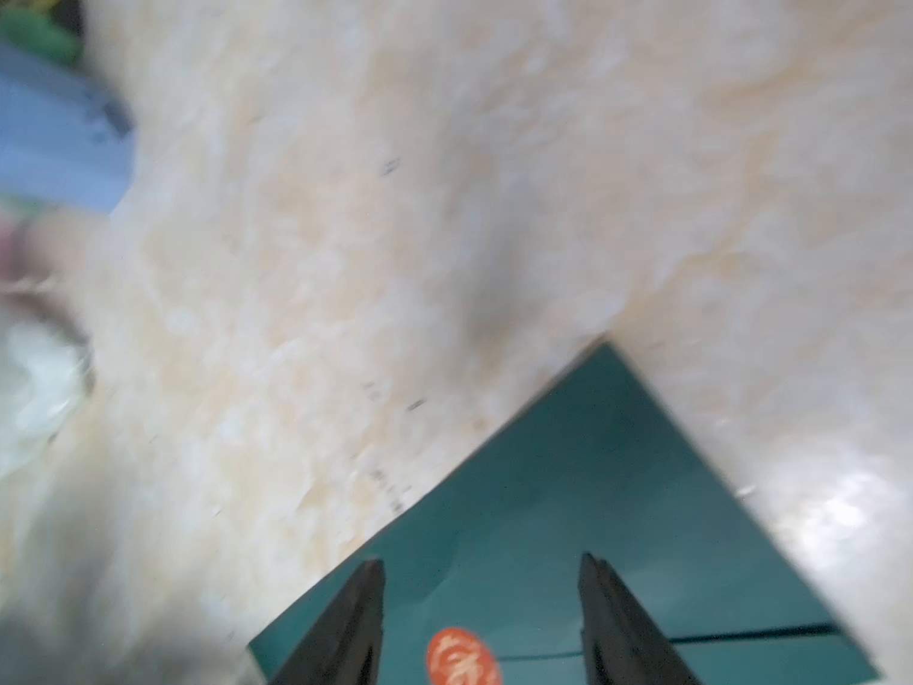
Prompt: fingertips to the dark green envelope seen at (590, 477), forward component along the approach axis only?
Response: 0.041 m

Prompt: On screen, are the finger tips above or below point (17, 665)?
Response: Above

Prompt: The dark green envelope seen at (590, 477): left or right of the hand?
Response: Right

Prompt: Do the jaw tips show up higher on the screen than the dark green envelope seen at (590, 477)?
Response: No

